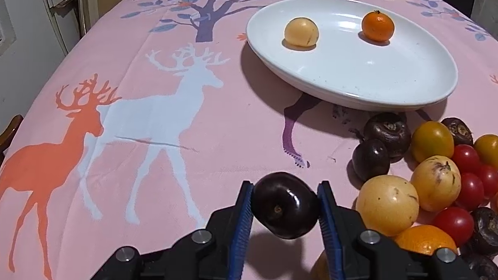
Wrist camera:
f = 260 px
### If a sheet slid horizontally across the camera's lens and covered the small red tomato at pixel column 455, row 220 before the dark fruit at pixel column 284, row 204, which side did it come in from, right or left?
Right

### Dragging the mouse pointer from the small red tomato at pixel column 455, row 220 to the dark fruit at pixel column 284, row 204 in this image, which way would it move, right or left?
Left

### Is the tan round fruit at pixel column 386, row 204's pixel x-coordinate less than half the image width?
No

